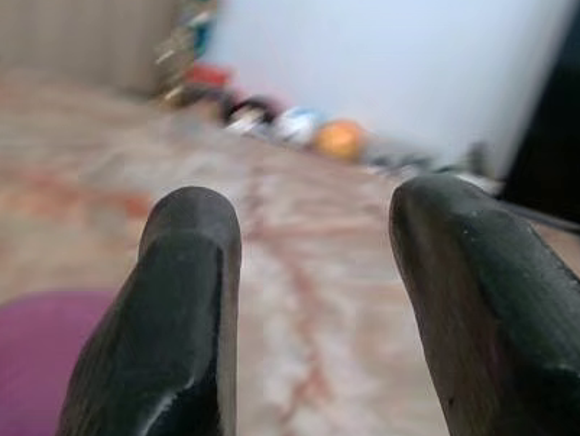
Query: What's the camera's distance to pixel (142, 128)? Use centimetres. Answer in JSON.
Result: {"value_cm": 83.5}
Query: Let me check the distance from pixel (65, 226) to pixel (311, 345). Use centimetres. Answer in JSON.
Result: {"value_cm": 23.3}
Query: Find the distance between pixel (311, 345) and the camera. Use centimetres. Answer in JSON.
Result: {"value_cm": 38.3}
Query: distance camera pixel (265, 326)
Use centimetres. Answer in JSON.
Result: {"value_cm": 39.3}
